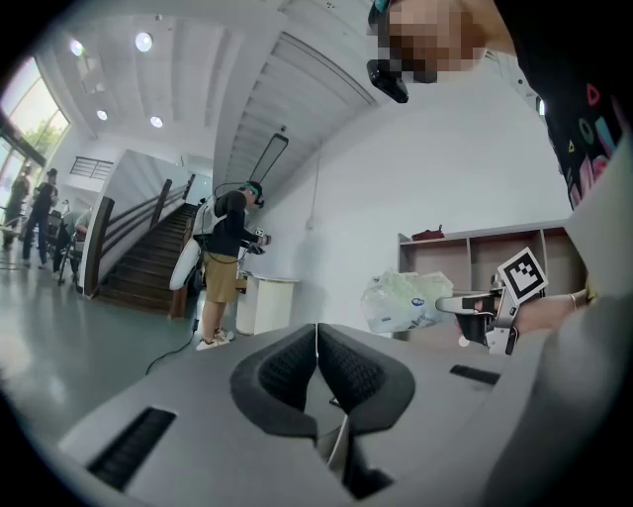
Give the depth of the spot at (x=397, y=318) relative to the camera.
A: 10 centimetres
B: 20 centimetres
B: 20 centimetres
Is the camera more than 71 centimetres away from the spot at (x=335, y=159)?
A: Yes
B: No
A: Yes
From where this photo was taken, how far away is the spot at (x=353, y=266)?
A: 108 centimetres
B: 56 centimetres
A: 108 centimetres
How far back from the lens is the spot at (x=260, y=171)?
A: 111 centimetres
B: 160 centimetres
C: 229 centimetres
C: 229 centimetres
